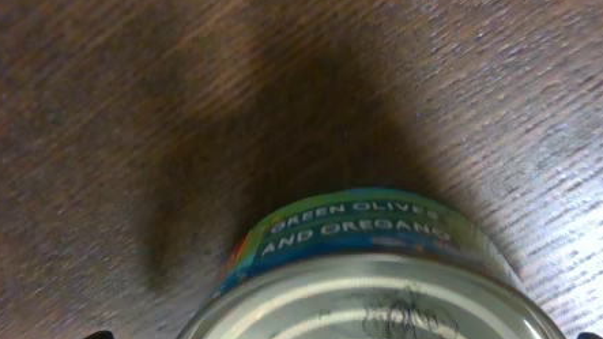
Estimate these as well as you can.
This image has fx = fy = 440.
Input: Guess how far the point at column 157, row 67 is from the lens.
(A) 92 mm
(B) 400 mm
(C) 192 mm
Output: (A)
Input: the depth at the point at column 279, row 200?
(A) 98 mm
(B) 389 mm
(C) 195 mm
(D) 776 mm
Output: (A)
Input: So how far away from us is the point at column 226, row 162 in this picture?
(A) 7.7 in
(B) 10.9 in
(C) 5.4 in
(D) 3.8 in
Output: (D)
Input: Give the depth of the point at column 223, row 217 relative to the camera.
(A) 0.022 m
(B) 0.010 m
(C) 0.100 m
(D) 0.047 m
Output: (C)
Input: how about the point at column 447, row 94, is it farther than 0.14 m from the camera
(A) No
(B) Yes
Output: (A)
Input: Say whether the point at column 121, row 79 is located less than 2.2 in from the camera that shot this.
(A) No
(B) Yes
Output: (A)
